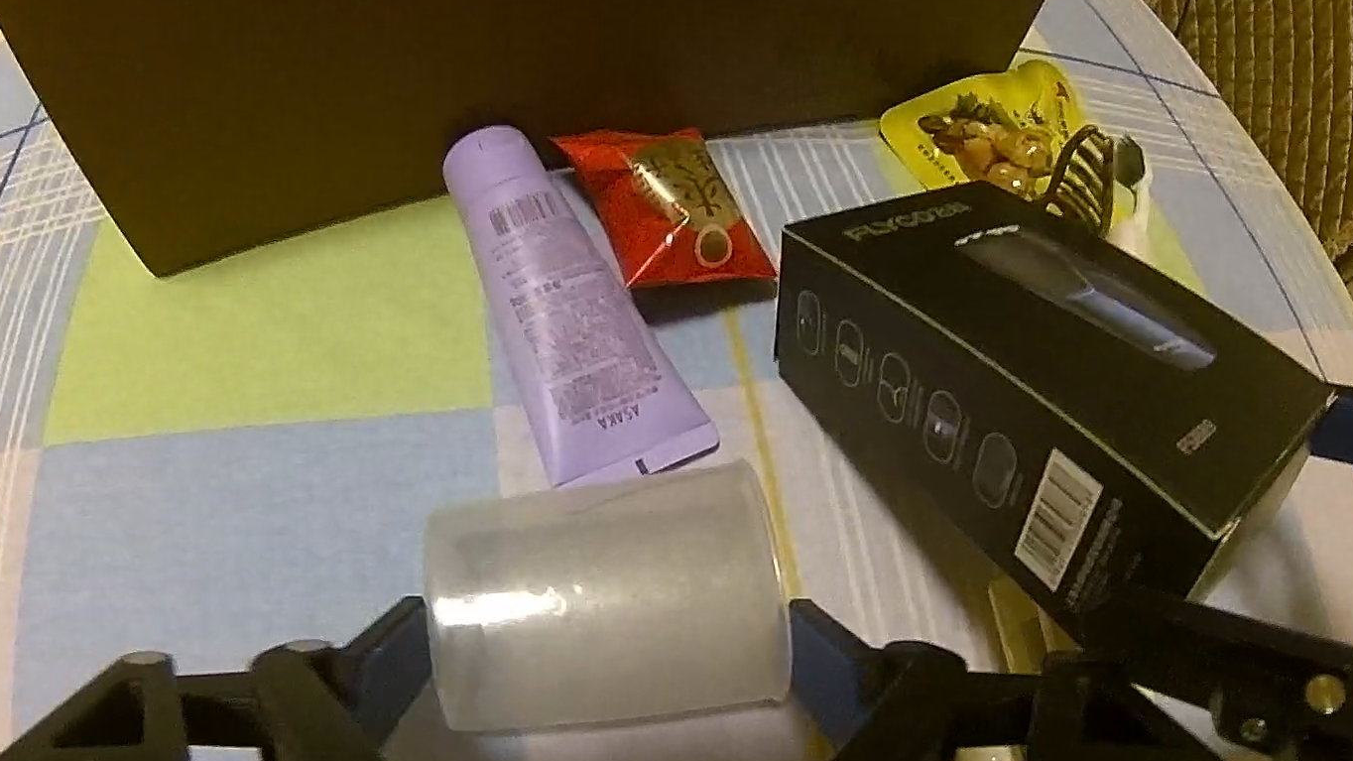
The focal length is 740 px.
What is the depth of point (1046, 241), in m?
0.15
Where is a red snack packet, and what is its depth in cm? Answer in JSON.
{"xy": [679, 217], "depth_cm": 19.9}
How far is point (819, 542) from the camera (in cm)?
18.4
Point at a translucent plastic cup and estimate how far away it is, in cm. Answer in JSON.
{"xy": [607, 593], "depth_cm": 13.4}
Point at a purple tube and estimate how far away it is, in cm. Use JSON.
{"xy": [561, 317], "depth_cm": 18.8}
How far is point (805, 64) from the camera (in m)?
0.23
